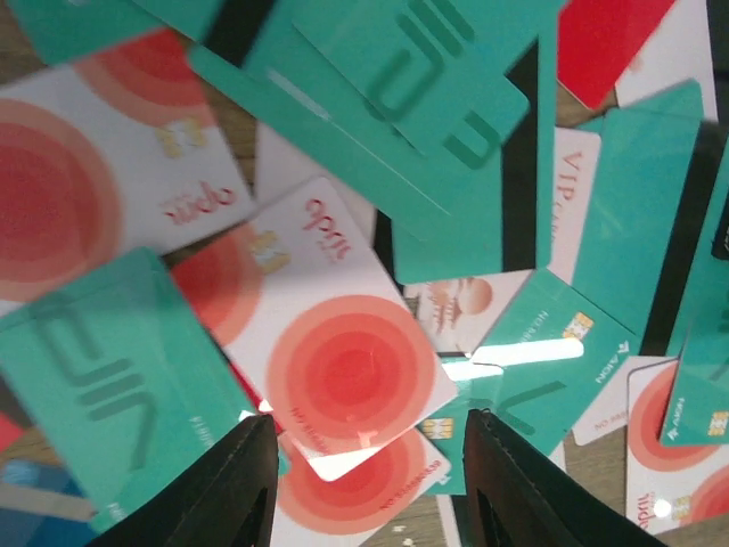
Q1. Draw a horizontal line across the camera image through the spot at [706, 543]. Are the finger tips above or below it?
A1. Above.

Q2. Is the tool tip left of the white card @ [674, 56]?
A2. Yes

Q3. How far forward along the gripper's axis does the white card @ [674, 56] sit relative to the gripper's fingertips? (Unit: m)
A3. Approximately 0.088 metres.

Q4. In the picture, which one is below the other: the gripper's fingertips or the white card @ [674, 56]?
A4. The gripper's fingertips.

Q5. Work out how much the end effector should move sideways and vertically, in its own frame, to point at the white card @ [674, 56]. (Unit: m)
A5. Right: 0.098 metres, up: 0.076 metres.

